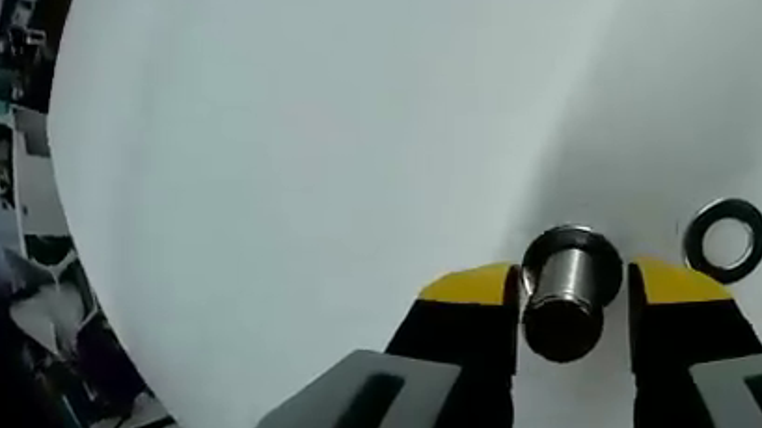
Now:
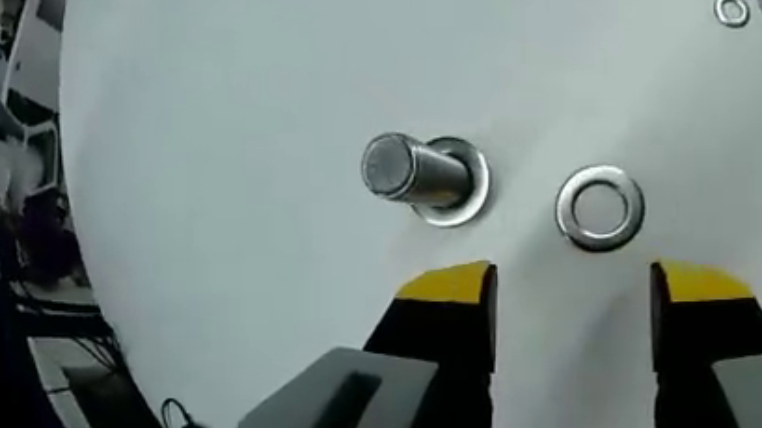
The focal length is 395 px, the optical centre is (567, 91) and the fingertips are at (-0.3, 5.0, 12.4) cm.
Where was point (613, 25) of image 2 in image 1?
[688, 39]
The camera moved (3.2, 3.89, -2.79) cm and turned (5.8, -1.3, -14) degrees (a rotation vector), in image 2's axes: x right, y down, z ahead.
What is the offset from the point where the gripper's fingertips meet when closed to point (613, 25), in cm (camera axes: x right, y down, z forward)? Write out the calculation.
In image 1: (688, 39)
Lens distortion: small
Without the rotation = (688, 39) rotated by (-5.8, 1.3, 14) degrees = (701, 111)
Parallax in x = 701 - 613 = 88 px
Pixels from centre = 701 - 567 = 134 px
Depth = (focal length * move right - pixels from centre * move ahead) / parallax = (395 * 3.2 - 134 * (-2.79)) / 88 = (1264 - (-373.86)) / 88 = 1637.86 / 88 = 18.6 cm
Right of the camera = (x - centre x) * depth / focal length = (613 - 567) * 18.6 / 395 = 2.2 cm
Down from the camera = (y - centre y) * depth / focal length = (25 - 91) * 18.6 / 395 = -3.1 cm
From the fingertips = (right, down, depth) - fingertips = (2.2, -3.1, 18.6) - (-0.3, 5.0, 12.4) = (2.5, -8.1, 6.2) cm
Would closing now pinch that exact spot? no
